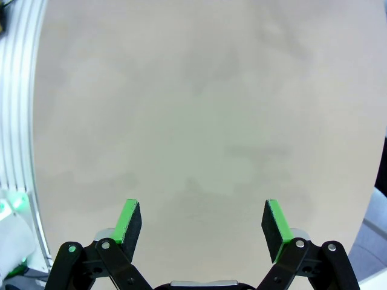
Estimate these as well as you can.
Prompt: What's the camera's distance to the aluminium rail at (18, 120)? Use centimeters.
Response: 35.7 cm

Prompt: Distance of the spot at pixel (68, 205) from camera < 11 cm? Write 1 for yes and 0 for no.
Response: 0

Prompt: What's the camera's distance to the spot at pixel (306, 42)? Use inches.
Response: 10.1 in

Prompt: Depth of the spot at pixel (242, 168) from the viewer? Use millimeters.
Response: 286 mm

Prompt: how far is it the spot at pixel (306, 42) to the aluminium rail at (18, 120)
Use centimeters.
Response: 55.4 cm

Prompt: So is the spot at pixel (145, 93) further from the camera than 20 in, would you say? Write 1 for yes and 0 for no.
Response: 0

